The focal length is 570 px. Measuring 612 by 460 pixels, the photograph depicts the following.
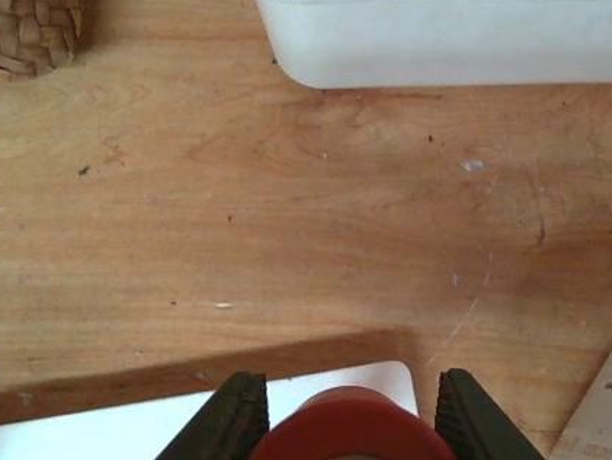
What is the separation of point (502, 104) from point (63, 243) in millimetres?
170

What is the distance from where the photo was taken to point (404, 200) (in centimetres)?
20.2

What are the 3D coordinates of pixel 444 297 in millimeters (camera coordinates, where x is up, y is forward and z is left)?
(-23, 192, -47)

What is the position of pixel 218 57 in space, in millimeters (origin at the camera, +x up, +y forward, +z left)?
(69, 225, 34)

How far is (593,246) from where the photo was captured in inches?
7.56

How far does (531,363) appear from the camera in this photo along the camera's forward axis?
0.602 feet

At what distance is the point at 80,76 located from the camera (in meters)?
0.23

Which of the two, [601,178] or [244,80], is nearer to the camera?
[601,178]

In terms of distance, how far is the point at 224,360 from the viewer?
19.3cm

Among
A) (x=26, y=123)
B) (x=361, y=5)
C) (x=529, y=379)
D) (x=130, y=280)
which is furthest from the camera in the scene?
(x=26, y=123)

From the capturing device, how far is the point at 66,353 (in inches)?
7.78

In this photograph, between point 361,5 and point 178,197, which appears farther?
point 178,197

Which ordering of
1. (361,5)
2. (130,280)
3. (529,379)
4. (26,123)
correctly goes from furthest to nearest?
(26,123) > (130,280) > (529,379) > (361,5)

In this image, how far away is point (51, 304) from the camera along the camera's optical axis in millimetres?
203

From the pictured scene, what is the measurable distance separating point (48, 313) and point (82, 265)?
0.02m

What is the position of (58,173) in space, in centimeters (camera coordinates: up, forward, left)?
(2.1, 21.6, 9.2)

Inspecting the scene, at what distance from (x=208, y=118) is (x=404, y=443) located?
0.541 ft

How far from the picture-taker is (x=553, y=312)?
0.19 meters

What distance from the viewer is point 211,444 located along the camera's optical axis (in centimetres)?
6.9

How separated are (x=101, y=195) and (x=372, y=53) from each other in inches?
4.37

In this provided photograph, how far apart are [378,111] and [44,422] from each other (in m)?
0.15

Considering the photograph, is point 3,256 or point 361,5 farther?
point 3,256

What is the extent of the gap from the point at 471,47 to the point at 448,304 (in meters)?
0.09
